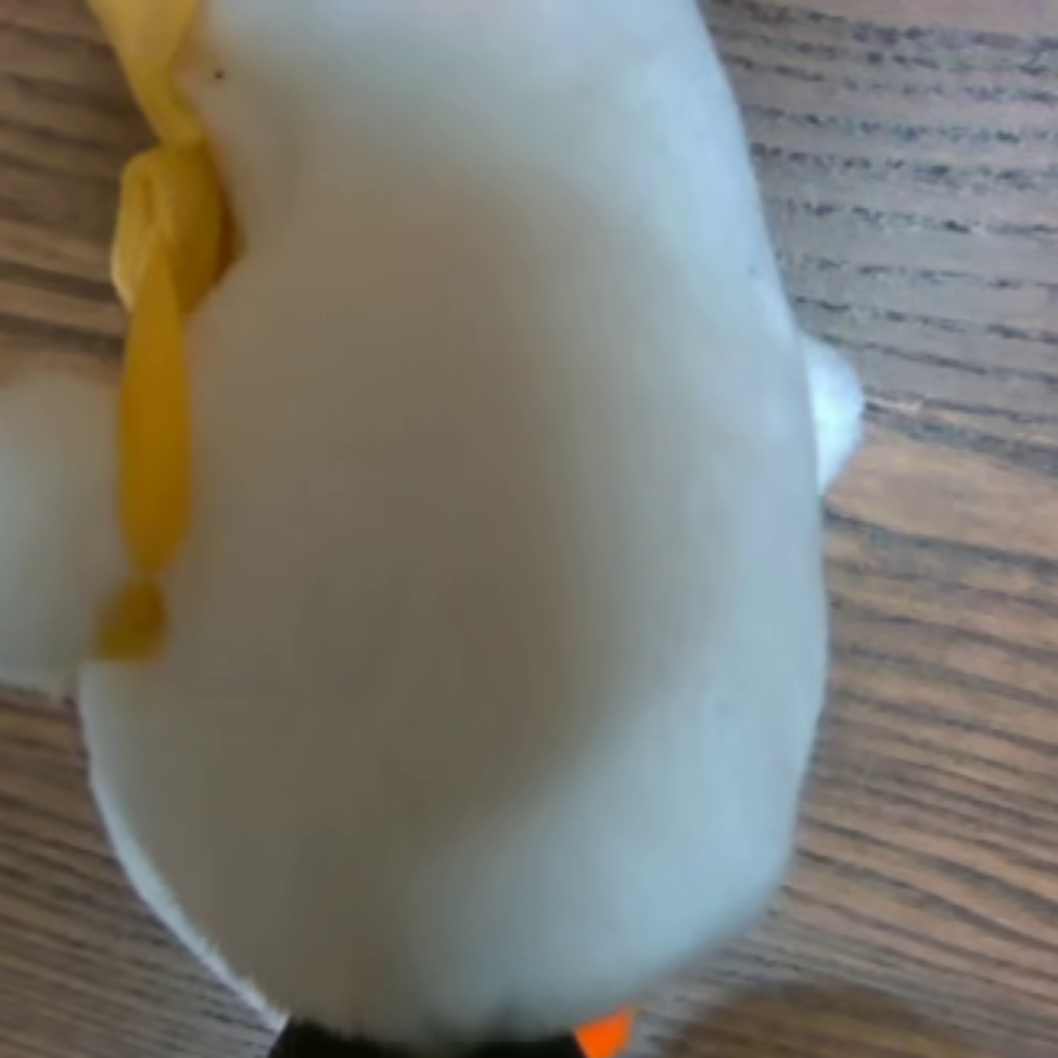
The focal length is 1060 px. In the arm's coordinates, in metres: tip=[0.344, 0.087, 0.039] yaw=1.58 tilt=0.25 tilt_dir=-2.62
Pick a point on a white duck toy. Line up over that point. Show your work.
White duck toy: at (402, 558)
Spot straight below the gripper: (474, 760)
Error right in the picture: about -0.002 m
Error up in the picture: about 0.039 m
Picture right, in the arm's axes = (cos(yaw), sin(yaw)) = (cos(1.58), sin(1.58)) = (-0.009, 1.000)
Picture up, in the arm's axes = (-sin(yaw), cos(yaw)) = (-1.000, -0.009)
Move = error right * picture right + error up * picture up = -0.002 * (-0.009, 1.000) + 0.039 * (-1.000, -0.009) = (-0.039, -0.002) m
New position = tip + move = (0.344, 0.087) + (-0.039, -0.002) = (0.305, 0.085) m
Length of the move = sqrt((-0.039)^2 + (-0.002)^2) = 0.039 m
Already lined up (within 0.02 m)? 0.039 >= 0.02, so no
